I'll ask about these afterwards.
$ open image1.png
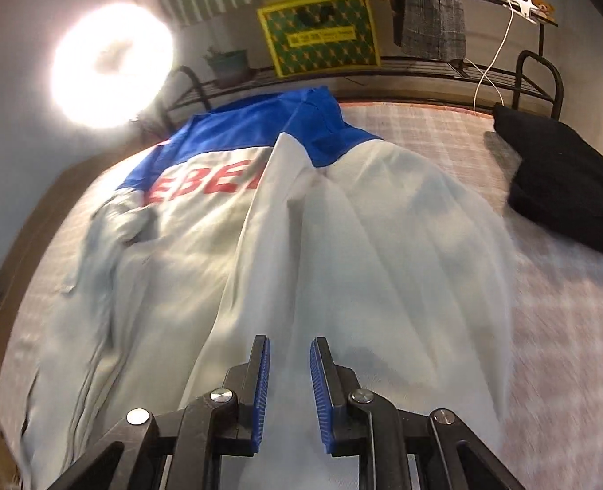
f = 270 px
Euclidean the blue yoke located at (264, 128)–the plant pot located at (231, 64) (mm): 727
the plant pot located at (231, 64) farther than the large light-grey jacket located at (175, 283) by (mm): 604
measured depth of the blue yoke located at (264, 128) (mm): 332
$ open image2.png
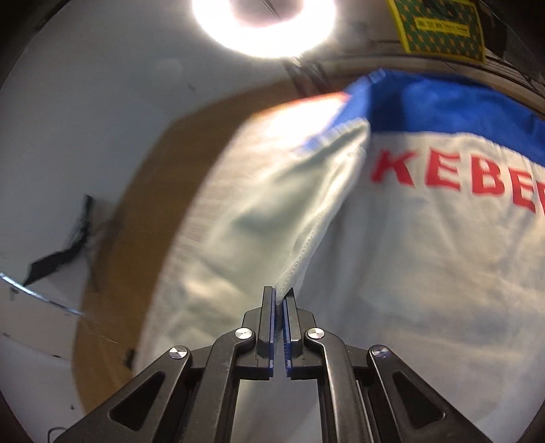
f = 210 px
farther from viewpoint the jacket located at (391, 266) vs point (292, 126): point (292, 126)
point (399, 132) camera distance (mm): 178
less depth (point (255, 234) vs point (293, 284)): point (293, 284)
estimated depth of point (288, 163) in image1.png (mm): 224
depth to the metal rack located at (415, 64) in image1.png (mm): 761
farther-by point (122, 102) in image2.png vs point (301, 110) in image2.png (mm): 1118
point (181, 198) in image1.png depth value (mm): 278
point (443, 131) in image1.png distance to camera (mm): 294
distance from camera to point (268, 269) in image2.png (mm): 196
